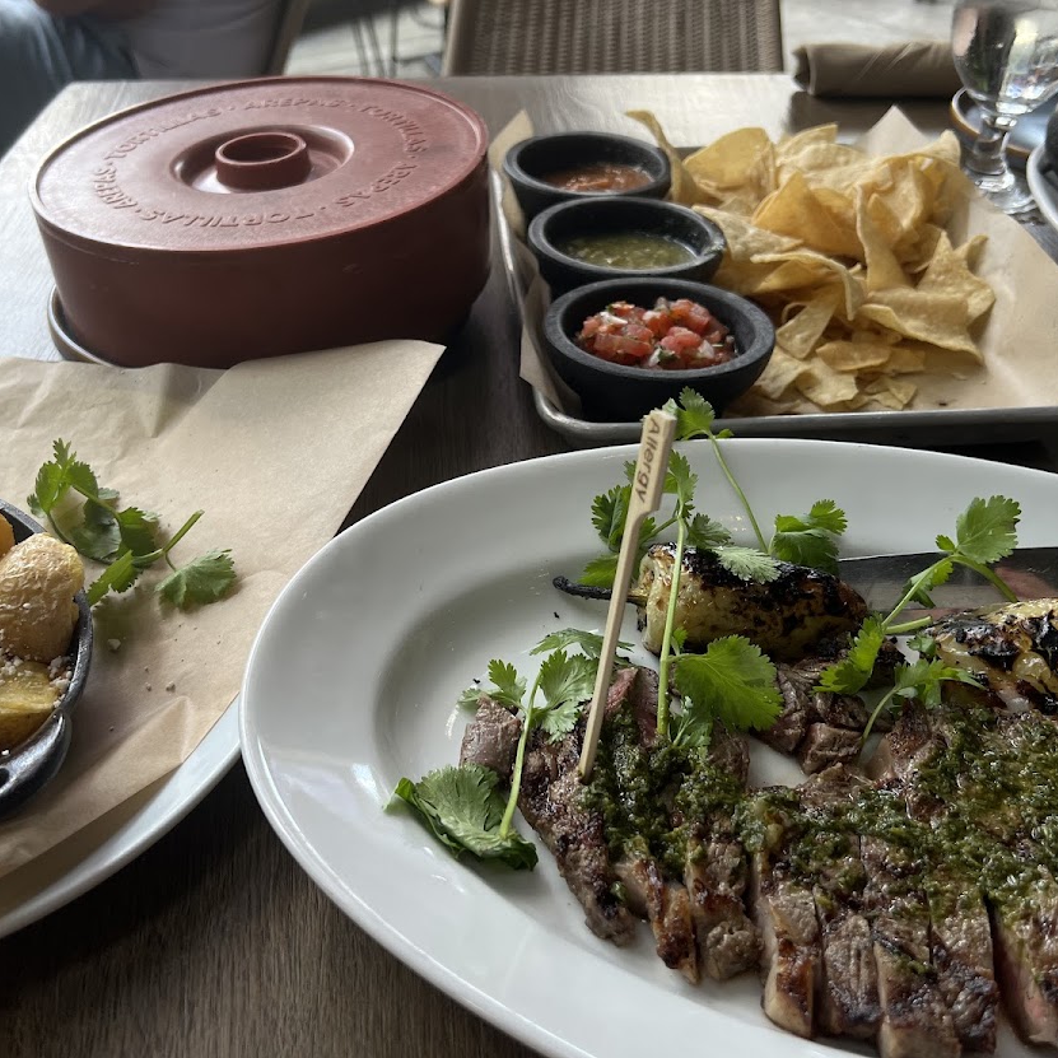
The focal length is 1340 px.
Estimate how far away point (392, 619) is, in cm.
45.2
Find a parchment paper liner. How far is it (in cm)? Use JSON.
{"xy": [1012, 334], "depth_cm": 62.7}
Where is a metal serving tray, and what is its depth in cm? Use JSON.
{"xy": [821, 420], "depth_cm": 54.9}
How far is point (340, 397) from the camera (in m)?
0.56
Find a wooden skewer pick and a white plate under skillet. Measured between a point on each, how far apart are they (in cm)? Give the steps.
Wooden skewer pick: pixel (625, 573), depth ≈ 38.8 cm
White plate under skillet: pixel (61, 863), depth ≈ 37.7 cm
Difference across the image ≈ 17.9 cm
Depth difference = 38.8 − 37.7 = 1.1 cm
Straight-line distance = √(difference across the image² + depth difference²) = √(17.9² + 1.1²) = 17.9 cm
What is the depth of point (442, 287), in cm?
59.6
